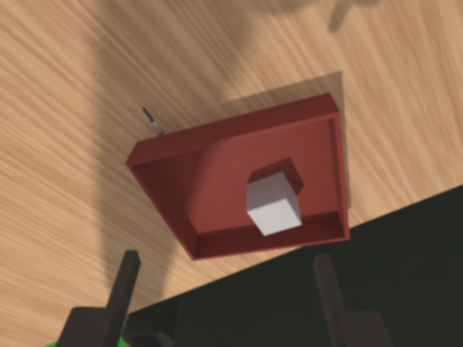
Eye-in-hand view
sideways offset of the bolt from fingertips = left 2.4 in
the cube left/right from fingers = right 1.4 in
required lateral move for the surface at (x=252, y=130) = right
the tray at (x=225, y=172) camera depth = 10.0 in
